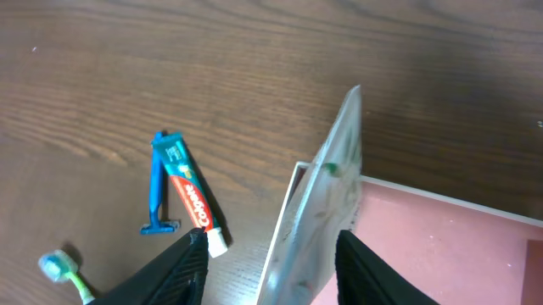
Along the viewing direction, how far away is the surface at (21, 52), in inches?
Approximately 16.4 inches.
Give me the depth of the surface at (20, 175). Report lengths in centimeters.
Roughly 35.9 centimeters from the viewpoint.
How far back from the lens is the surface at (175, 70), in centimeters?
Somewhere near 34.6 centimeters.
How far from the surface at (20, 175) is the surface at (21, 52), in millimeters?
Looks like 198 millimeters.
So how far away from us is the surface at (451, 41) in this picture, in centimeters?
I'd estimate 27.9 centimeters.
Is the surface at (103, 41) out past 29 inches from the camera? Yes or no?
No.
